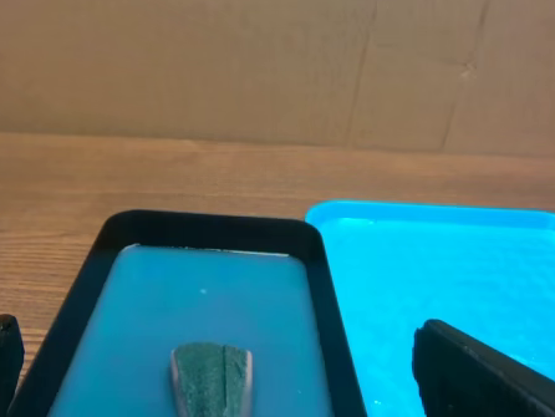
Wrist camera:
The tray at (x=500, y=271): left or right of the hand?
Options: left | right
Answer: right
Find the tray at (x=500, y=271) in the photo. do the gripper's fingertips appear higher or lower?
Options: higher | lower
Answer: lower
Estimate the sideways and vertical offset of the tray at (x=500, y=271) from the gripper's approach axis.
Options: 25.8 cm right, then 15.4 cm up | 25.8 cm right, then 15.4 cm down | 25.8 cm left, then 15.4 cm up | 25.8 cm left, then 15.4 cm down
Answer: 25.8 cm right, then 15.4 cm down
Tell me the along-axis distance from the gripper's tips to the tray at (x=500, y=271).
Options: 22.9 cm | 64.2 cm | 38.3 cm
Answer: 22.9 cm
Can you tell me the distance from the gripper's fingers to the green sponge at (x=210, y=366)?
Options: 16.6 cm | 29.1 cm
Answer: 16.6 cm
